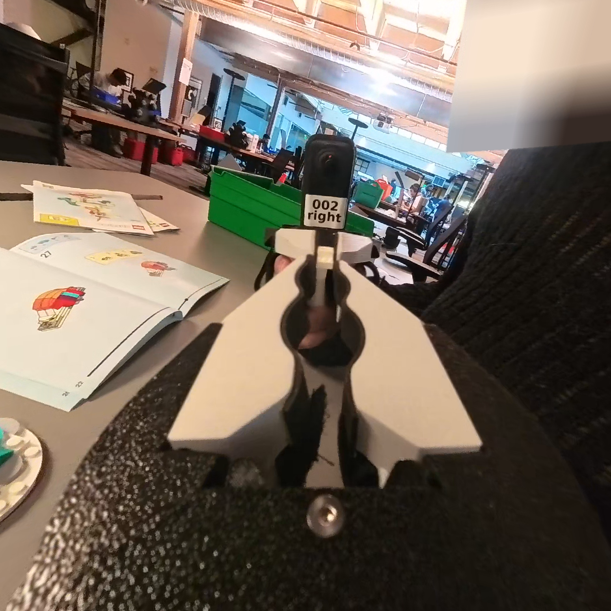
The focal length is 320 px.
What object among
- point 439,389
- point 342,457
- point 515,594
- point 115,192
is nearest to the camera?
point 515,594

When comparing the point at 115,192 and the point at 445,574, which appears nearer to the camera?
the point at 445,574

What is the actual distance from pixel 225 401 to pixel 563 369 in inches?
5.80

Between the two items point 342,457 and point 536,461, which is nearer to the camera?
point 536,461

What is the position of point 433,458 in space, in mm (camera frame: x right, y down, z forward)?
(25, 30, 62)

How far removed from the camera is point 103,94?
374.6cm

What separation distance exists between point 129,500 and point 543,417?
0.508 feet

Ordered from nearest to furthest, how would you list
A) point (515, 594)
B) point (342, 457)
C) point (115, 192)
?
point (515, 594)
point (342, 457)
point (115, 192)

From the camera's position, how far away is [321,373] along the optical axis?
29.8 centimetres

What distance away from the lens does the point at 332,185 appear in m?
0.283

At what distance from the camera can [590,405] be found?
0.397 feet

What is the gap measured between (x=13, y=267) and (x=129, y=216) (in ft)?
0.813

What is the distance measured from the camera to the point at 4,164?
20.67 inches

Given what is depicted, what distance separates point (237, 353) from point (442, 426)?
53 mm

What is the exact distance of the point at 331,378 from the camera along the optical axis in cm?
29.6

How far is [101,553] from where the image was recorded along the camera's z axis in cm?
5.1

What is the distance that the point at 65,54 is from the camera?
162.9 centimetres

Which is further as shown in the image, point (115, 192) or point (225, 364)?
point (115, 192)

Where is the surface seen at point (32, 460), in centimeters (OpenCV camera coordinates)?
(-12.5, 7.1, 15.7)

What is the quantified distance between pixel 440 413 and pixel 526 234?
0.583 ft

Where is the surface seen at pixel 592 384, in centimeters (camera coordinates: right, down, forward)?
(11.7, 3.2, 12.4)

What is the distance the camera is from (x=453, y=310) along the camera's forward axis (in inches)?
8.92

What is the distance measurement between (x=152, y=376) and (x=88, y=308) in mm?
74
